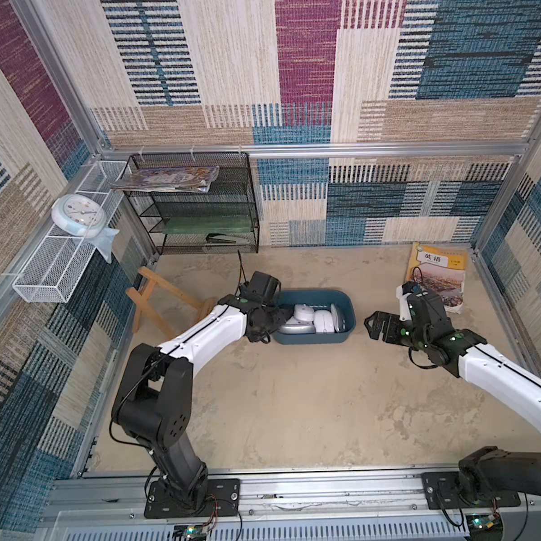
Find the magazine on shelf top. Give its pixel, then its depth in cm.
(167, 176), 91.8 cm
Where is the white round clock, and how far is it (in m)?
(80, 214), 0.762 m
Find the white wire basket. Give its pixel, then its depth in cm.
(84, 213), 76.7 cm
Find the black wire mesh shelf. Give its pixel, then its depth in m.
(222, 219), 1.138 m
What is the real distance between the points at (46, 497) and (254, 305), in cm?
63.4
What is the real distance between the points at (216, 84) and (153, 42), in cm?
15.1
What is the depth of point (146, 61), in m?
0.79
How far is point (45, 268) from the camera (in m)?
0.72
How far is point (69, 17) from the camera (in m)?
0.72
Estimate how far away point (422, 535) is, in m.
0.71
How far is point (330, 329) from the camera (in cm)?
97.5
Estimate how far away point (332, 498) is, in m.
0.75
